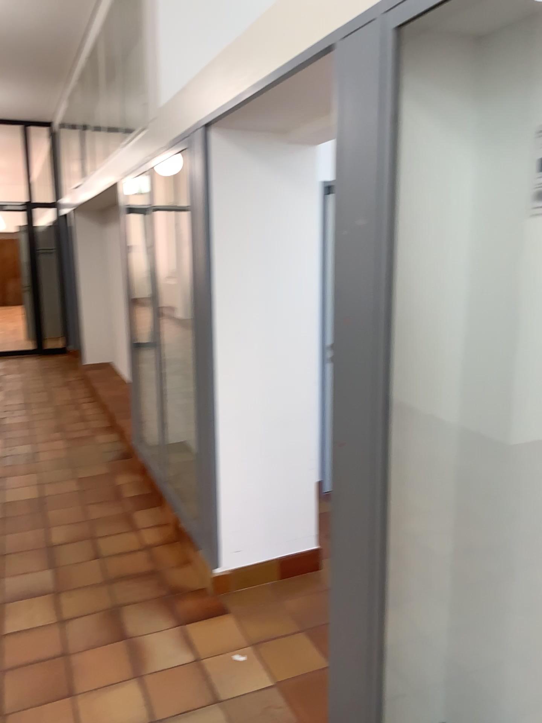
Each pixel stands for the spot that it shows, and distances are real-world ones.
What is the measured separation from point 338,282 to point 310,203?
1344 mm

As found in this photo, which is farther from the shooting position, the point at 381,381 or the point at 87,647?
the point at 87,647

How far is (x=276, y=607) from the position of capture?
9.16 ft

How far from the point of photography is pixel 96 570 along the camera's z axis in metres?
3.11

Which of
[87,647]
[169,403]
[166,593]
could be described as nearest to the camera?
[87,647]

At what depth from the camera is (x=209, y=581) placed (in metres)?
2.98

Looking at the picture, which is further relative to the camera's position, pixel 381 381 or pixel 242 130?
pixel 242 130

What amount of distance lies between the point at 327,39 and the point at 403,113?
0.27 m

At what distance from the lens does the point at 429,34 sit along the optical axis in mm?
1526

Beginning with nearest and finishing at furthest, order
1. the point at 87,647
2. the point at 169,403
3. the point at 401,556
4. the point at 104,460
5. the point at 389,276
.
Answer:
the point at 389,276 < the point at 401,556 < the point at 87,647 < the point at 169,403 < the point at 104,460

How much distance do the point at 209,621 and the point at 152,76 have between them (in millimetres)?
2892

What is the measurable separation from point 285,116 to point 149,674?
2.25m

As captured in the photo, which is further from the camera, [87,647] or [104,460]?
[104,460]

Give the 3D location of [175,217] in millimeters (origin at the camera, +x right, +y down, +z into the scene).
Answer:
(-667, -957, 4227)

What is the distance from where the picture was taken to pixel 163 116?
3062 mm

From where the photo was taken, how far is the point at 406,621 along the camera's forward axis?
1.84m

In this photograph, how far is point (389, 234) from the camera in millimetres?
1514

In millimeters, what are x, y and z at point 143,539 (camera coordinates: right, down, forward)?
(-722, 1066, 3445)

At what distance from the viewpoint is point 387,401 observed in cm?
162

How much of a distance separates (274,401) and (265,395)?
0.05m

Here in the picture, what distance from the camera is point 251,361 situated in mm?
2820

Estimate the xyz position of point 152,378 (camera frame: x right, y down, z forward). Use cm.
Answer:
(-85, 18, 433)

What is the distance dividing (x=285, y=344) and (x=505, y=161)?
1491 mm
